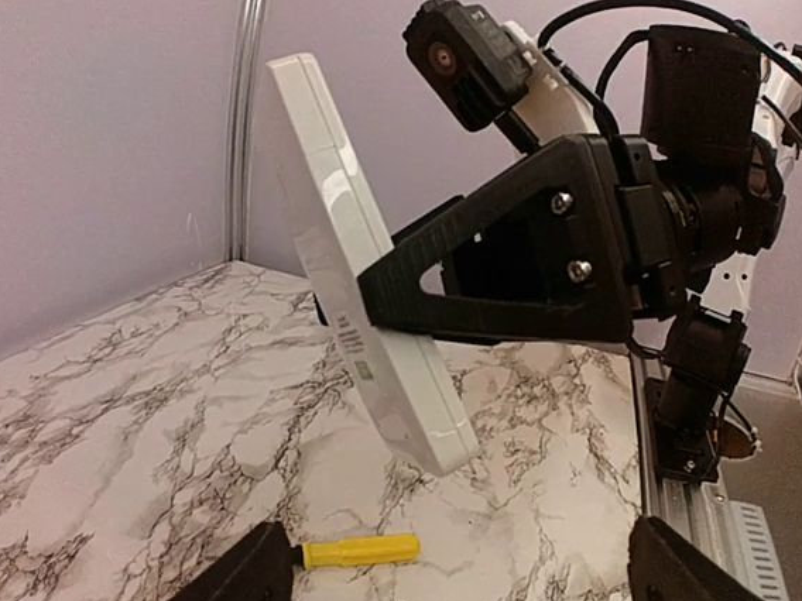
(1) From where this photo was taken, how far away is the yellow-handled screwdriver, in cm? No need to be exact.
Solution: 30
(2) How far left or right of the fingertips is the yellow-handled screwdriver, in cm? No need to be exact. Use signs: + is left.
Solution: +4
